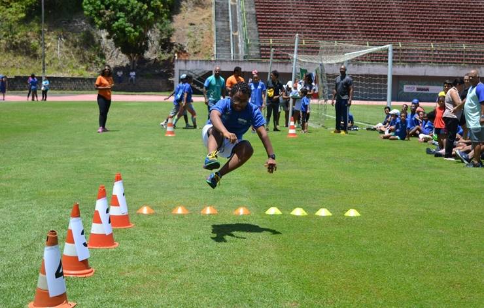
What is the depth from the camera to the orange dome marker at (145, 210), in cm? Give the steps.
Edges: (136, 211), (154, 211)
Actual span parallel to the image plane ≈ 23.5 cm
Span in the image = 154 − 136 = 18 px
Focal length ≈ 680 px
Depth = focal length × actual span / span in the image = 680 × 23.5 / 18 = 887.8 cm
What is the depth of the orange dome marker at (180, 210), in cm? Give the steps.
Edges: (171, 212), (188, 212)
Actual span parallel to the image plane ≈ 22.9 cm
Span in the image = 188 − 171 = 17 px
Depth = focal length × actual span / span in the image = 680 × 22.9 / 17 = 916.0 cm
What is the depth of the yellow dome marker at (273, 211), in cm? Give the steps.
Edges: (265, 212), (281, 212)
Actual span parallel to the image plane ≈ 22.6 cm
Span in the image = 281 − 265 = 16 px
Depth = focal length × actual span / span in the image = 680 × 22.6 / 16 = 960.5 cm
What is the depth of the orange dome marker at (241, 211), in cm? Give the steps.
Edges: (234, 212), (250, 212)
Actual span parallel to the image plane ≈ 21.9 cm
Span in the image = 250 − 234 = 16 px
Depth = focal length × actual span / span in the image = 680 × 21.9 / 16 = 930.7 cm
